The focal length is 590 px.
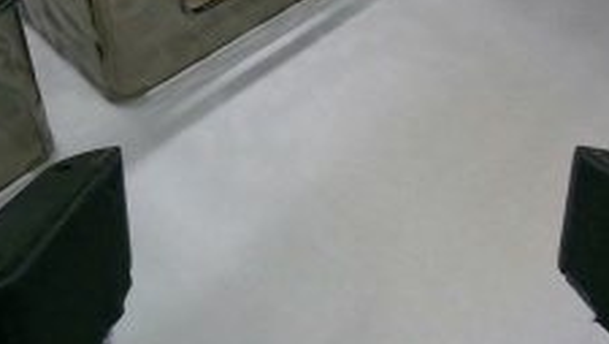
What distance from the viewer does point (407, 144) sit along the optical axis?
25.2cm

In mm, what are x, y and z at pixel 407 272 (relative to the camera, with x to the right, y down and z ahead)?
(38, 36, 218)

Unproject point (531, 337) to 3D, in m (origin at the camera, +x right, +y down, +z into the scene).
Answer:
(0.080, 0.058, 0.210)

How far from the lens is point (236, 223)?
0.219 metres

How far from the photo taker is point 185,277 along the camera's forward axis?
205 millimetres

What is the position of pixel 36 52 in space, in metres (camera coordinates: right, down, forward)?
(-0.117, -0.052, 0.252)

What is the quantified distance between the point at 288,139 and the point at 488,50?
0.122 meters

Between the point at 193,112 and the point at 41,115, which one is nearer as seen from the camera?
the point at 41,115

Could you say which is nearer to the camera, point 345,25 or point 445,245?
point 445,245

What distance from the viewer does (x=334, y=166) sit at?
0.240m

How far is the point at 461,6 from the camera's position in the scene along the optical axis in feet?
1.024

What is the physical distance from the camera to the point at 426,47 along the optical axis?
0.950 feet

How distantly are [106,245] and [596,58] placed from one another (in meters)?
0.290

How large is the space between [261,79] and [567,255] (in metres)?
0.184

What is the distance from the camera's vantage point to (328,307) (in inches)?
8.11

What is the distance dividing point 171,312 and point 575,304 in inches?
5.73

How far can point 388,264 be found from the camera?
0.219 meters

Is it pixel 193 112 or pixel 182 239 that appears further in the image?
pixel 193 112

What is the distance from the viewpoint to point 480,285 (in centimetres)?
21.9

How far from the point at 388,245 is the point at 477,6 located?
0.527 ft

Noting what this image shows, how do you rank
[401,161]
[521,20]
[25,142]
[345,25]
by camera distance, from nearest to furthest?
[25,142]
[401,161]
[345,25]
[521,20]

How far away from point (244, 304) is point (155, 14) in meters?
0.111

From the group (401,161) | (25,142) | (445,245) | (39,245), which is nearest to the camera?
(39,245)
